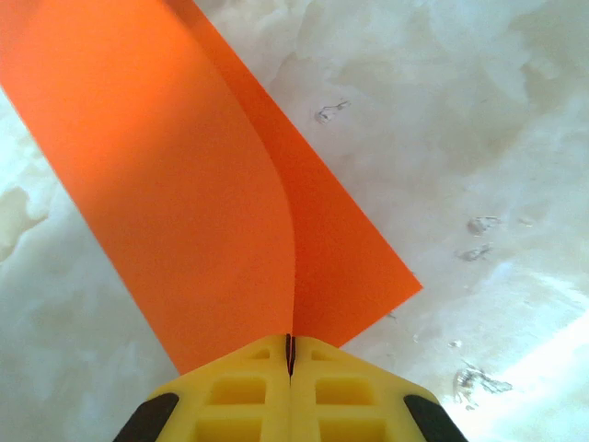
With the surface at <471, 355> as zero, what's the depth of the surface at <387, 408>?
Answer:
-2.6 in.
